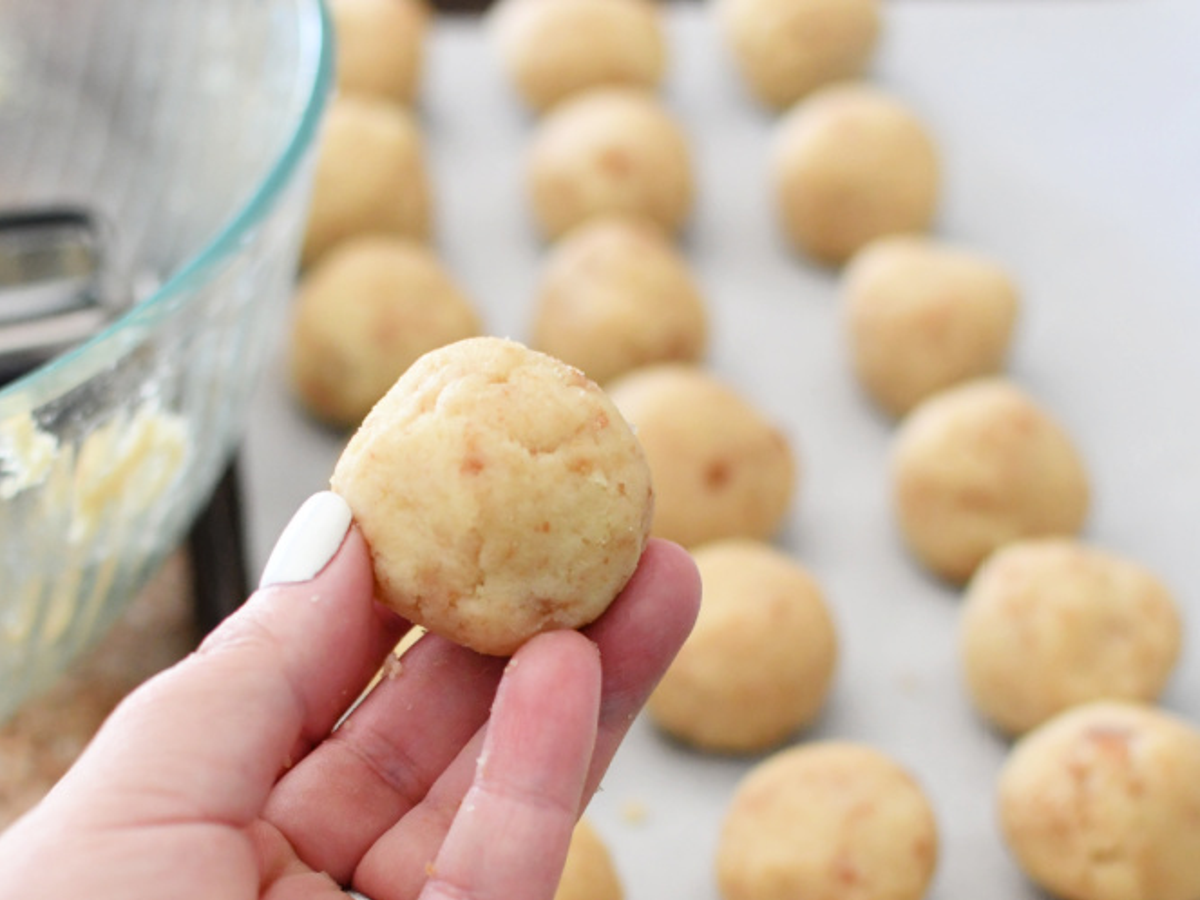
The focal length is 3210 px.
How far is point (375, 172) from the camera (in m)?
0.547
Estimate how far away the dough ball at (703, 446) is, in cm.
49.2
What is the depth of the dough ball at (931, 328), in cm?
52.1
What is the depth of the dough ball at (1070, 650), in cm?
46.8
